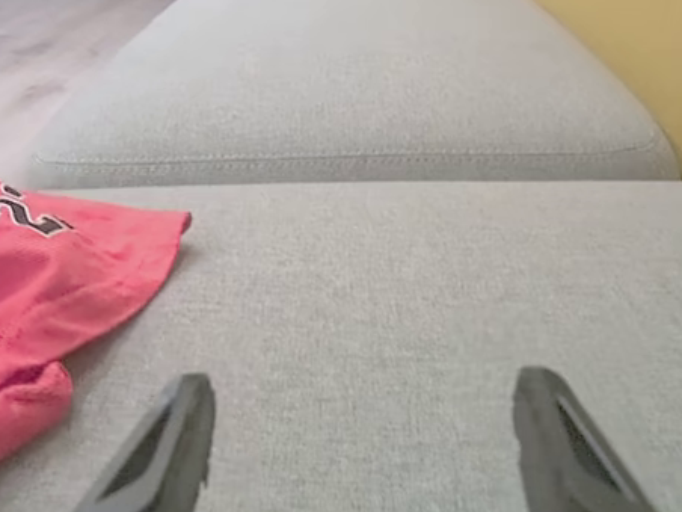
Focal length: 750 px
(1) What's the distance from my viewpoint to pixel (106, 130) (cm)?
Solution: 62.4 cm
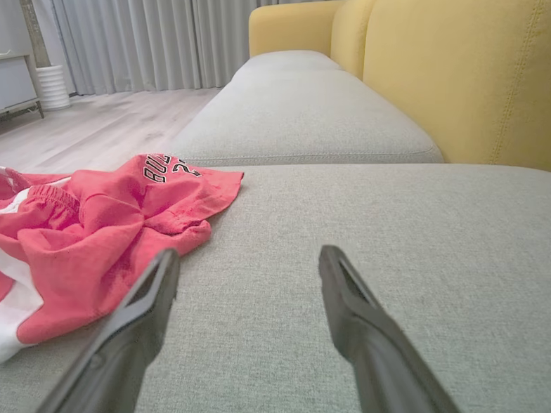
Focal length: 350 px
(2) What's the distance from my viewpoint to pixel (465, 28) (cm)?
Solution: 66.1 cm
